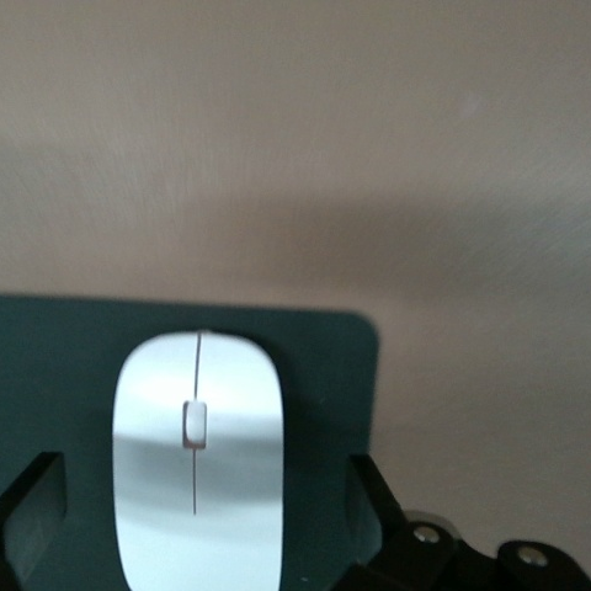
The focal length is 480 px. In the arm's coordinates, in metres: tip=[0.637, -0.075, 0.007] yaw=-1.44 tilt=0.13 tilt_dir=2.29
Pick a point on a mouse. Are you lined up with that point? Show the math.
Mouse: pixel (196, 462)
Spot straight below the gripper: (205, 481)
Gap right in the picture ≈ -0.002 m
Gap up in the picture ≈ 0.010 m
Picture right, in the arm's axes = (cos(yaw), sin(yaw)) = (cos(-1.44), sin(-1.44)) = (0.130, -0.991)
Picture up, in the arm's axes = (-sin(yaw), cos(yaw)) = (0.991, 0.130)
Move = gap right · picture right + gap up · picture up = -0.002 · (0.130, -0.991) + 0.010 · (0.991, 0.130) = (0.010, 0.003) m
New position = tip + move = (0.637, -0.075) + (0.010, 0.003) = (0.647, -0.072) m
Length of the move = √(0.010² + 0.003²) = 0.010 m
Lined up (within 0.02 m)? 0.010 < 0.02, so yes
